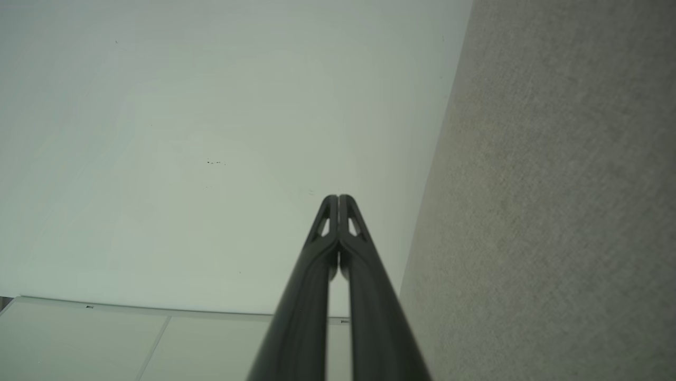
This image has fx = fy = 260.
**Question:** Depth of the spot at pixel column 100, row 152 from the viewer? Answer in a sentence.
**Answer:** Judging by eye, the spot at pixel column 100, row 152 is 59.9cm from the camera.

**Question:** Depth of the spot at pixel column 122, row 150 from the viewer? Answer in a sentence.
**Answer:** Judging by eye, the spot at pixel column 122, row 150 is 59.7cm from the camera.

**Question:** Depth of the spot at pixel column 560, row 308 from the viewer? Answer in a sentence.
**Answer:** Judging by eye, the spot at pixel column 560, row 308 is 15.7cm from the camera.

